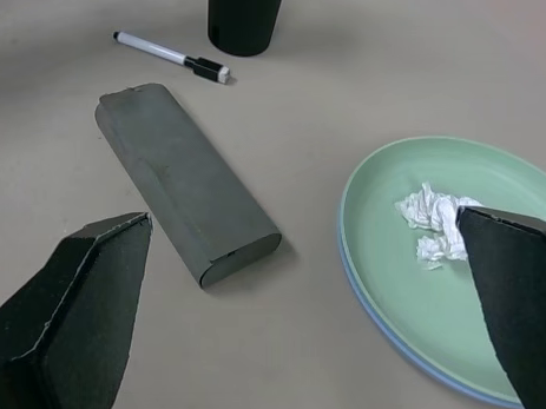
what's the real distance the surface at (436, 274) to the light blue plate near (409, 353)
Approx. 6.6 centimeters.
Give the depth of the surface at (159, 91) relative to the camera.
Approx. 33.2 centimeters.
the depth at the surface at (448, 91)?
Approx. 44.1 centimeters.
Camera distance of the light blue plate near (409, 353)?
Approx. 25.5 centimeters.
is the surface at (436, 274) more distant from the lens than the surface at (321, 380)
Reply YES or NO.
YES.
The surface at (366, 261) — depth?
Approx. 29.6 centimeters.
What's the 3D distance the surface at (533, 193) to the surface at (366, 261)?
Approx. 14.8 centimeters.
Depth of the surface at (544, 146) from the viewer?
Approx. 42.0 centimeters.
